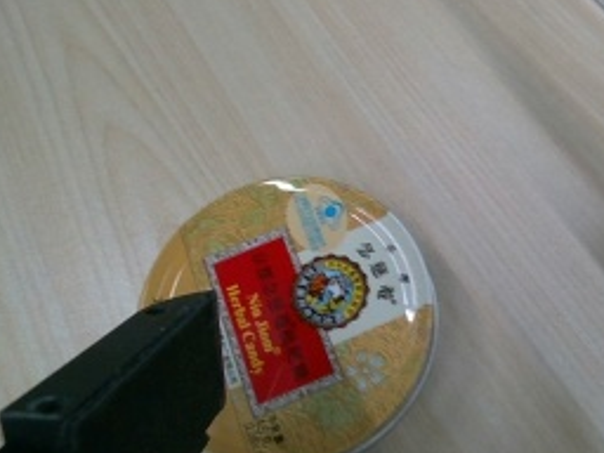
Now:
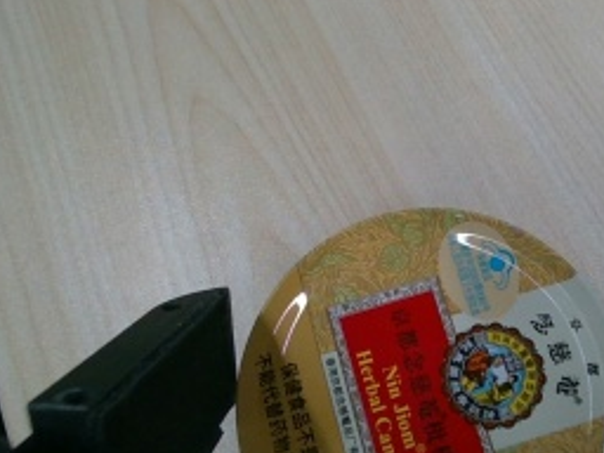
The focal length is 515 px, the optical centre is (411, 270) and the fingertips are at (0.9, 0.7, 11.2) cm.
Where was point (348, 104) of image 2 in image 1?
[231, 118]
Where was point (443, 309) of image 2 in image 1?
[291, 248]
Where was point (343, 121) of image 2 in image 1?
[228, 131]
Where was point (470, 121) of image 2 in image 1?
[330, 121]
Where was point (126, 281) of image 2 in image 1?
[55, 273]
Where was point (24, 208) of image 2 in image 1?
out of view
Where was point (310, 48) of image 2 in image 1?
[200, 79]
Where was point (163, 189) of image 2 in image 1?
[84, 198]
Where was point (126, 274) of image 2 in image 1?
[55, 267]
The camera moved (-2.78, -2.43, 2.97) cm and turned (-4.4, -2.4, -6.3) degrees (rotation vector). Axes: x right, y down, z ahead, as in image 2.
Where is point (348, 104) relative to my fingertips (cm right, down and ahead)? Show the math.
Same point in image 1: (231, 118)
Lens distortion: small
With the camera's turn undone = (231, 118) rotated by (4.4, 2.4, 6.3) degrees = (270, 58)
Parallax in x = 270 - 348 = -78 px
Pixels from centre = 270 - 411 = -141 px
Depth = (focal length * move right - pixels from centre * move ahead) / parallax = (515 * (-2.78) - (-141) * 2.97) / (-78) = (-1431.7 - (-418.77)) / (-78) = -1012.93 / (-78) = 13.0 cm
Right of the camera = (x - centre x) * depth / focal length = (348 - 411) * 13.0 / 515 = -1.6 cm
Down from the camera = (y - centre y) * depth / focal length = (104 - 270) * 13.0 / 515 = -4.2 cm
From the fingertips = (right, down, depth) - fingertips = (-1.6, -4.2, 13.0) - (0.9, 0.7, 11.2) = (-2.5, -4.9, 1.8) cm
Would the fingertips close on that exact spot? no
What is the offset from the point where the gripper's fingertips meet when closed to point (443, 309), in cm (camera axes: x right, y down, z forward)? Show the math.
Same point in image 1: (291, 248)
Lens distortion: small
With the camera's turn undone = (291, 248) rotated by (4.4, 2.4, 6.3) degrees = (318, 197)
Parallax in x = 318 - 443 = -125 px
Pixels from centre = 318 - 411 = -93 px
Depth = (focal length * move right - pixels from centre * move ahead) / parallax = (515 * (-2.78) - (-93) * 2.97) / (-125) = (-1431.7 - (-276.21)) / (-125) = -1155.49 / (-125) = 9.2 cm
Right of the camera = (x - centre x) * depth / focal length = (443 - 411) * 9.2 / 515 = 0.6 cm
Down from the camera = (y - centre y) * depth / focal length = (309 - 270) * 9.2 / 515 = 0.7 cm
From the fingertips = (right, down, depth) - fingertips = (0.6, 0.7, 9.2) - (0.9, 0.7, 11.2) = (-0.3, 0.0, -2.0) cm
Would the fingertips close on that exact spot? yes
